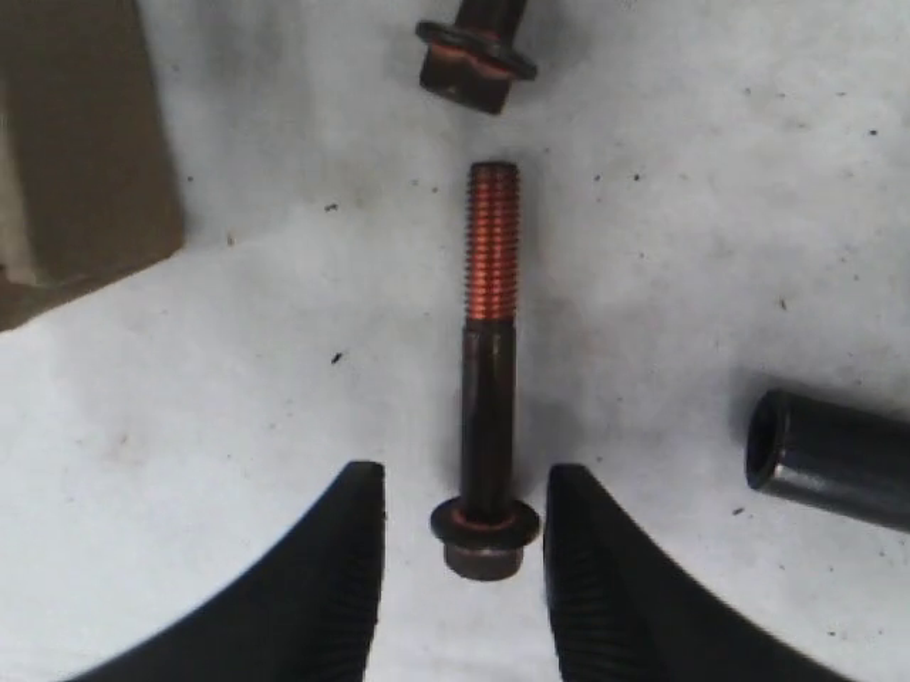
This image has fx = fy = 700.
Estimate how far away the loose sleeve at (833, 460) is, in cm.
11.3
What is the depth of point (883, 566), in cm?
12.7
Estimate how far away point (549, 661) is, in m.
0.145
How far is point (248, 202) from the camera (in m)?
0.134
